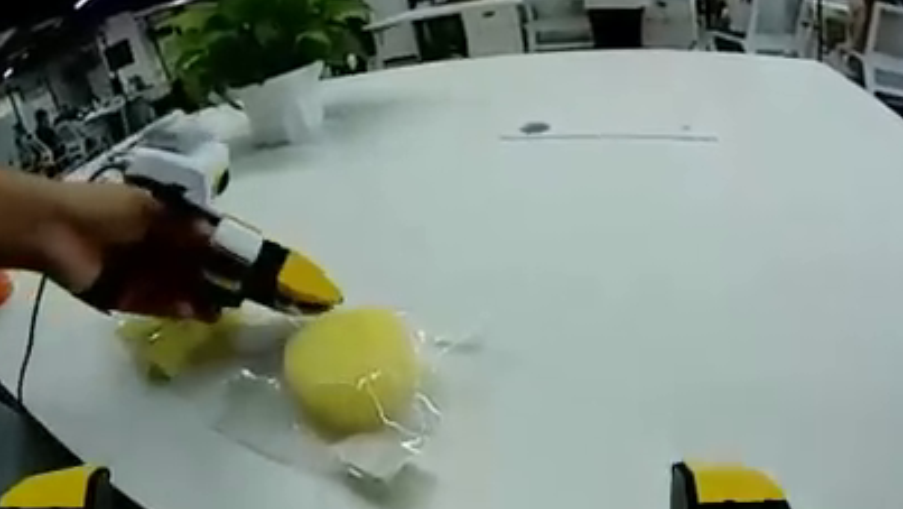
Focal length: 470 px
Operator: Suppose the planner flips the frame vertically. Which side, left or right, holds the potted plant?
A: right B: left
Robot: B
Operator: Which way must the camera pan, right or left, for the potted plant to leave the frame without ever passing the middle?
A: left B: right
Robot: B
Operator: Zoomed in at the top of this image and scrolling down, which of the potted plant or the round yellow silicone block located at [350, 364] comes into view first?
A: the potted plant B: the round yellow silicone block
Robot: A
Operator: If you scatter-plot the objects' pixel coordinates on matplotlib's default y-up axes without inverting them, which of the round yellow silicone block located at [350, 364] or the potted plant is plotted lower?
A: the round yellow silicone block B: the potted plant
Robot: B
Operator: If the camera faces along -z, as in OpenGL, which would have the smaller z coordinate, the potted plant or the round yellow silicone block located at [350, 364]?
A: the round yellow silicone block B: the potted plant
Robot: B
